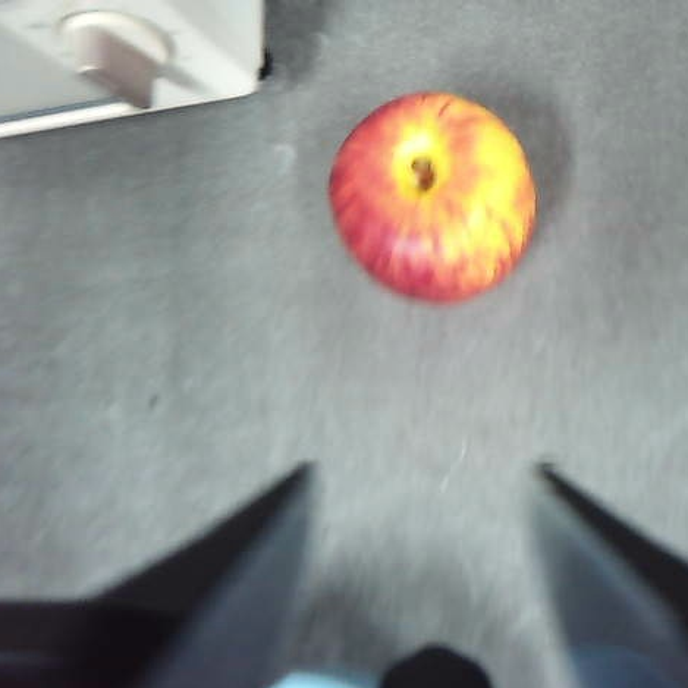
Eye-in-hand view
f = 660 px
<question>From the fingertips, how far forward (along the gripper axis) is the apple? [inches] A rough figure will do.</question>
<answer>around 4 inches</answer>
